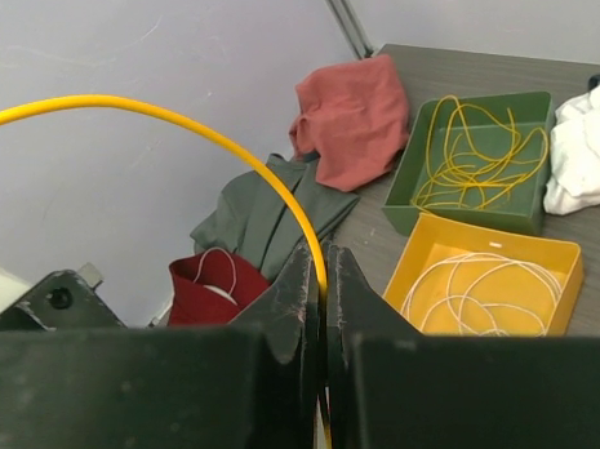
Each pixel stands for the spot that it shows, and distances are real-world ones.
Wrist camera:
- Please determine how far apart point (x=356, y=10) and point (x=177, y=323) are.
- About 63.9cm
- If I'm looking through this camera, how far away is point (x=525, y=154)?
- About 64.0cm
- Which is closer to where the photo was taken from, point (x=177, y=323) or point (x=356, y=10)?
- Point (x=177, y=323)
